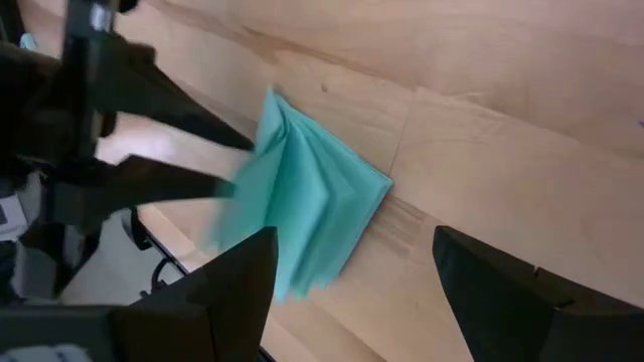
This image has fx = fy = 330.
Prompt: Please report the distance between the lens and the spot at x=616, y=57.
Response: Somewhere near 86 mm.

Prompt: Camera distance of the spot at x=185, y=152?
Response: I'd estimate 250 mm.

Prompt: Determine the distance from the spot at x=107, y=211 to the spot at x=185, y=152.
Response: Straight line: 94 mm.

